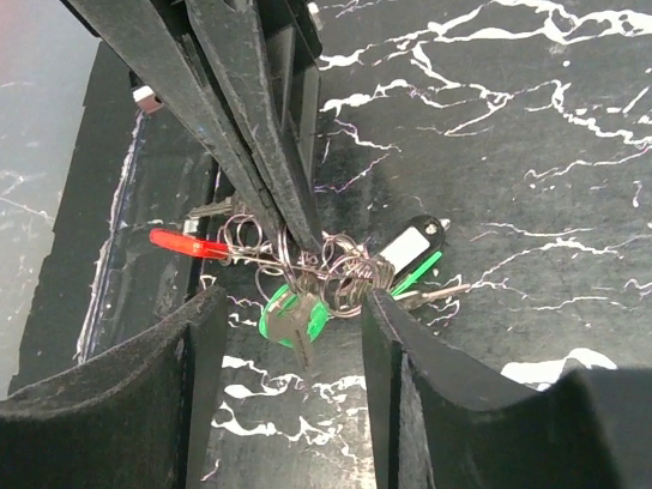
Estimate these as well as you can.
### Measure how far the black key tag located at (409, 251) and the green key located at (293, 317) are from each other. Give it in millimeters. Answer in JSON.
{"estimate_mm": 114}

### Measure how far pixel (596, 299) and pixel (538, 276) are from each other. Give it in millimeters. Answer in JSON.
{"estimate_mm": 26}

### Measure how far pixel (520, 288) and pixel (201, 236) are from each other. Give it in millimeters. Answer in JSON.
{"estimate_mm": 187}

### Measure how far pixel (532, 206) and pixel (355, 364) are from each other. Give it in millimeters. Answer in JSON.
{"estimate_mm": 119}

